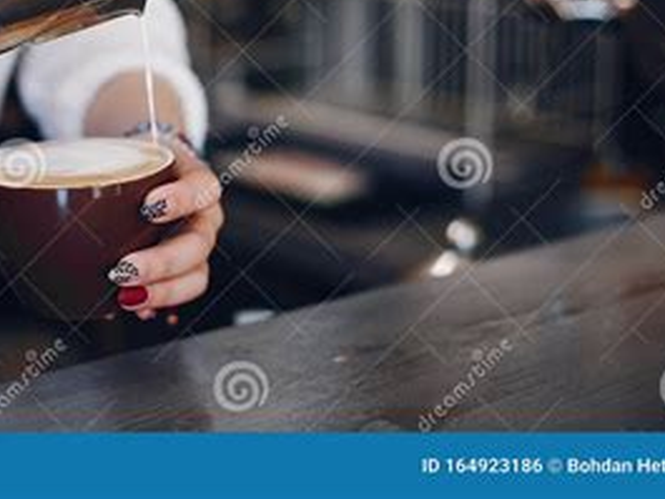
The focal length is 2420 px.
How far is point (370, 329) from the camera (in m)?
1.212
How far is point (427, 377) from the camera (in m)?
1.168
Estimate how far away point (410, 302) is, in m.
1.249
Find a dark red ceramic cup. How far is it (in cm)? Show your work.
Location: (69, 219)
Edges: (3, 272), (161, 146)
Size in pixels = sqrt((161 - 3)^2 + (272 - 146)^2) = 202 px
Physical size: about 9.5 cm
Distance = focal length * physical size / size in pixels = 2420 * 9.5 / 202 = 113.8 cm
